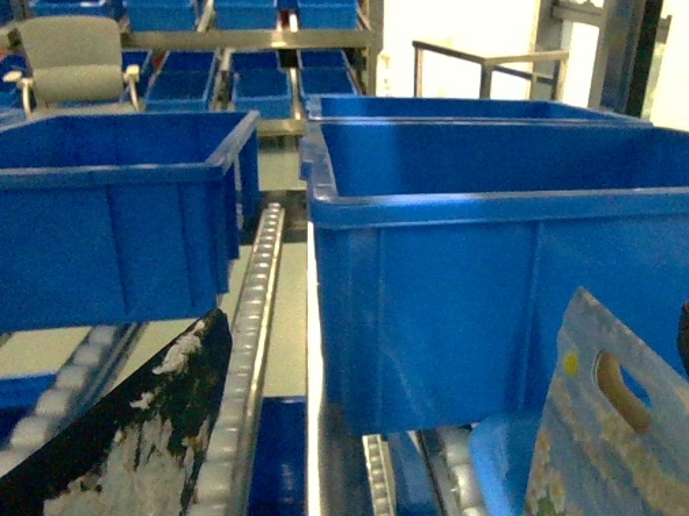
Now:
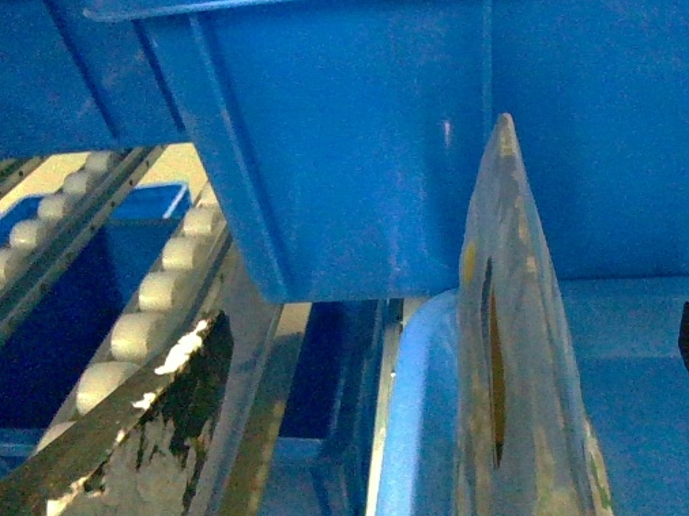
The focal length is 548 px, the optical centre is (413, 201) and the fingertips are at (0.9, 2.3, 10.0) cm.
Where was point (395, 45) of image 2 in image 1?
[484, 250]
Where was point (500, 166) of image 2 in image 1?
[593, 309]
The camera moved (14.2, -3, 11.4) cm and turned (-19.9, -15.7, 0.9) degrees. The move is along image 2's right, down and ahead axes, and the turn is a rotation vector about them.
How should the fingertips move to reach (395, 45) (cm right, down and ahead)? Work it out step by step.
Match in image 1: (484, 250)
Lens distortion: small
Without the rotation = (484, 250) rotated by (19.9, 15.7, -0.9) degrees = (652, 49)
Disparity in x = 652 - 395 = 257 px
Pixels from centre = 652 - 413 = 239 px
Depth = (focal length × move right - pixels from centre × move ahead) / disparity = (548 × 14.2 - 239 × 11.4) / 257 = (7781.6 - 2724.6) / 257 = 5057 / 257 = 19.7 cm
Right of the camera = (x - centre x) × depth / focal length = (395 - 413) × 19.7 / 548 = -0.6 cm
Down from the camera = (y - centre y) × depth / focal length = (45 - 201) × 19.7 / 548 = -5.6 cm
Offset = (right, down, depth) - fingertips = (-0.6, -5.6, 19.7) - (0.9, 2.3, 10.0) = (-1.5, -7.9, 9.7) cm
Between the fingers? no
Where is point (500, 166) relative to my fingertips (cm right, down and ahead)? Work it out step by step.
Match in image 1: (593, 309)
Lens distortion: small
Without the rotation = (593, 309) rotated by (19.9, 15.7, -0.9) degrees = (780, 112)
Disparity in x = 780 - 500 = 280 px
Pixels from centre = 780 - 413 = 367 px
Depth = (focal length × move right - pixels from centre × move ahead) / disparity = (548 × 14.2 - 367 × 11.4) / 280 = (7781.6 - 4183.8) / 280 = 3597.8 / 280 = 12.8 cm
Right of the camera = (x - centre x) × depth / focal length = (500 - 413) × 12.8 / 548 = 2.0 cm
Down from the camera = (y - centre y) × depth / focal length = (166 - 201) × 12.8 / 548 = -0.8 cm
Offset = (right, down, depth) - fingertips = (2.0, -0.8, 12.8) - (0.9, 2.3, 10.0) = (1.1, -3.1, 2.8) cm
Between the fingers? no
